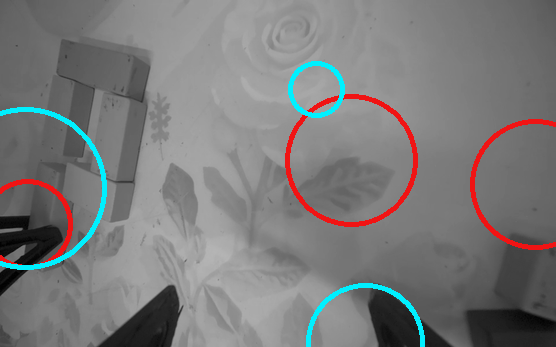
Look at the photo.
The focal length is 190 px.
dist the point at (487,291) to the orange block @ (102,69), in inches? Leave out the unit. 10.8
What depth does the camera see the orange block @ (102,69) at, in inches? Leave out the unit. 5.9
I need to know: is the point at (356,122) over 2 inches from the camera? yes
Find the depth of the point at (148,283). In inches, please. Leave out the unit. 6.3
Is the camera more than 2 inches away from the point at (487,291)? yes
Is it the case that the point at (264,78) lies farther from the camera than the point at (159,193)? no
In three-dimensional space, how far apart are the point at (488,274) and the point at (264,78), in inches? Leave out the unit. 6.1
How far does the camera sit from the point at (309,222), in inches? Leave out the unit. 4.7
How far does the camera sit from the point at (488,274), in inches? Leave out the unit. 3.7
